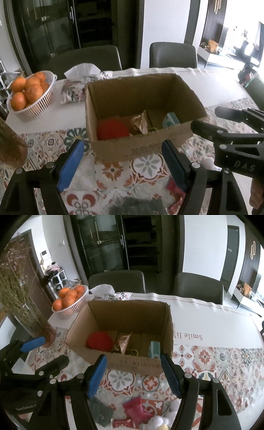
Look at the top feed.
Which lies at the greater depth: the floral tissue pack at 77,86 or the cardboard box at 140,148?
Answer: I'd go with the floral tissue pack.
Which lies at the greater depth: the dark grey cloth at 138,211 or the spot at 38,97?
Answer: I'd go with the spot at 38,97.
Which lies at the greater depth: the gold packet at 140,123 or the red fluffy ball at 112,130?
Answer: I'd go with the gold packet.
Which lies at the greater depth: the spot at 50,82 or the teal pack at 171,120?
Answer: I'd go with the spot at 50,82.
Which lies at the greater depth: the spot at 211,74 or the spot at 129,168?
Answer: I'd go with the spot at 211,74.
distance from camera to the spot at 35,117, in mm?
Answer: Roughly 348 millimetres.
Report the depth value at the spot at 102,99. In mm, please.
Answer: The depth is 298 millimetres.
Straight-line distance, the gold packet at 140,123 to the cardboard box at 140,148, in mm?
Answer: I get 90 millimetres.
